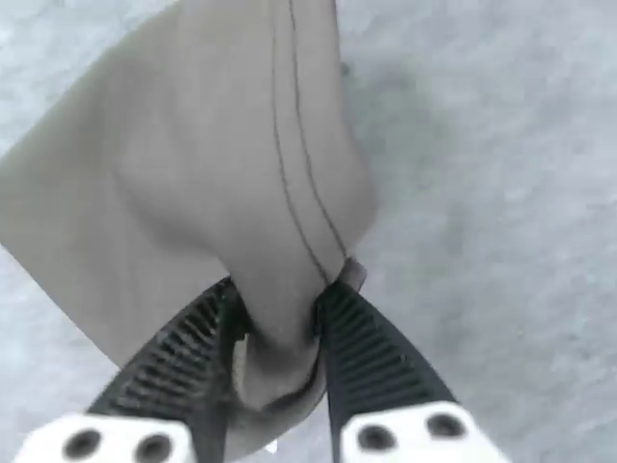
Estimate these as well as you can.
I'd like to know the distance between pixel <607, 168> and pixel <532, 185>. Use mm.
37 mm or so.
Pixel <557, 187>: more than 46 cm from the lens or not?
no
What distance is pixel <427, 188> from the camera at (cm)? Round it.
Estimated at 21 cm.
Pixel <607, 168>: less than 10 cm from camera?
no
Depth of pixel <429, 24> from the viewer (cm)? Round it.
It's 20 cm away.
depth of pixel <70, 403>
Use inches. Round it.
Depth: 8 in.
